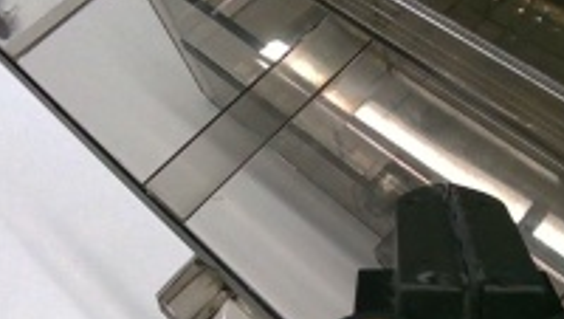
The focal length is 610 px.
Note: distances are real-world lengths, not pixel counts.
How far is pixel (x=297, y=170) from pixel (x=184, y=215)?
roughly 0.042 meters
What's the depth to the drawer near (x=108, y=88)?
roughly 0.259 meters
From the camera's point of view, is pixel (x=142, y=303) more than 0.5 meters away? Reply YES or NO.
NO
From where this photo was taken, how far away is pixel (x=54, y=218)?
roughly 0.234 meters
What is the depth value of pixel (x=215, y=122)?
roughly 0.236 meters
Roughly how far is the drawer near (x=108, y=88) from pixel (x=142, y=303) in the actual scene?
roughly 0.094 meters
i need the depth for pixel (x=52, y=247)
roughly 0.228 meters
